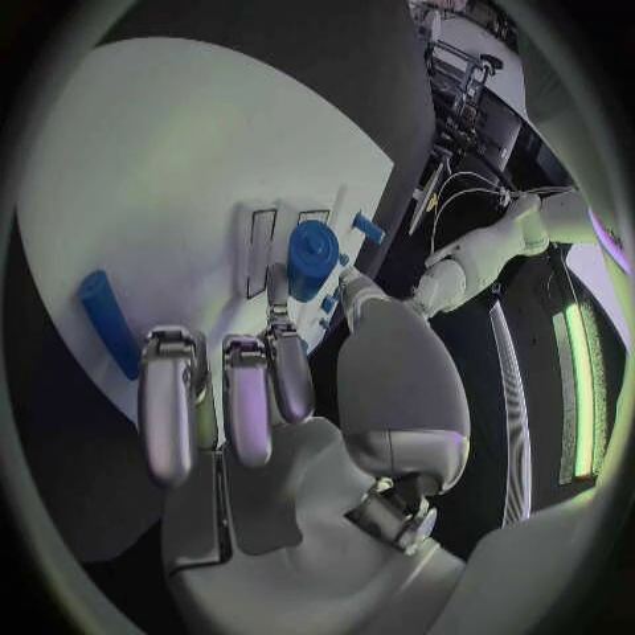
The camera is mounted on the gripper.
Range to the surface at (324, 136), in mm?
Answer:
114 millimeters
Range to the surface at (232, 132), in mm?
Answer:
66 millimeters
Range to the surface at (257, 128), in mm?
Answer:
75 millimeters
